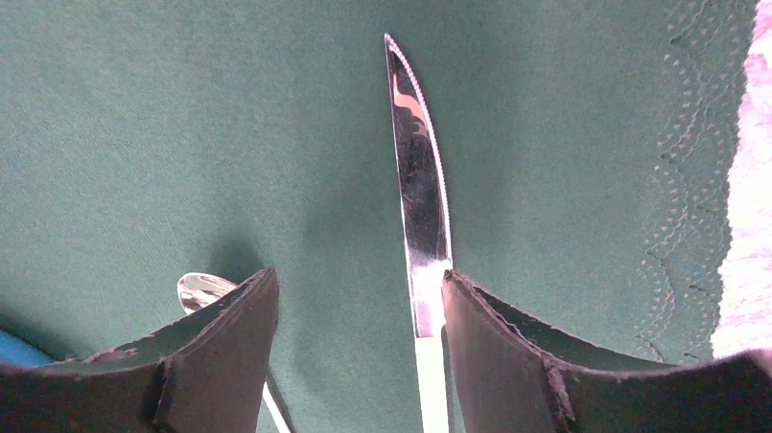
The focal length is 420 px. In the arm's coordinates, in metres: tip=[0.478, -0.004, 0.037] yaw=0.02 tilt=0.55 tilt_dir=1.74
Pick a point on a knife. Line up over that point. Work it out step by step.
Knife: pixel (423, 193)
Going straight down, the gripper lands at: (364, 254)
Error right in the image ≈ 0.023 m
Error up in the image ≈ 0.027 m
Image right, in the arm's axes = (cos(yaw), sin(yaw)) = (cos(0.02), sin(0.02)) = (1.000, 0.020)
Image up, in the arm's axes = (-sin(yaw), cos(yaw)) = (-0.020, 1.000)
Move = error right × image right + error up × image up = 0.023 × (1.000, 0.020) + 0.027 × (-0.020, 1.000) = (0.022, 0.027) m
New position = tip + move = (0.478, -0.004) + (0.022, 0.027) = (0.500, 0.023) m
Length of the move = √(0.022² + 0.027²) = 0.035 m
Lined up to begin with (within 0.02 m)? 0.035 ≥ 0.02, so no
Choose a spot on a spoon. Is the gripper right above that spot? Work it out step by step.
Spoon: pixel (202, 287)
Going straight down, the gripper lands at: (364, 254)
Error right in the image ≈ -0.062 m
Error up in the image ≈ -0.009 m
Image right, in the arm's axes = (cos(yaw), sin(yaw)) = (cos(0.02), sin(0.02)) = (1.000, 0.020)
Image up, in the arm's axes = (-sin(yaw), cos(yaw)) = (-0.020, 1.000)
Move = error right × image right + error up × image up = -0.062 × (1.000, 0.020) + (-0.009) × (-0.020, 1.000) = (-0.062, -0.010) m
New position = tip + move = (0.478, -0.004) + (-0.062, -0.010) = (0.416, -0.014) m
Length of the move = √((-0.062)² + (-0.010)²) = 0.063 m
Lined up (within 0.02 m)? 0.063 ≥ 0.02, so no
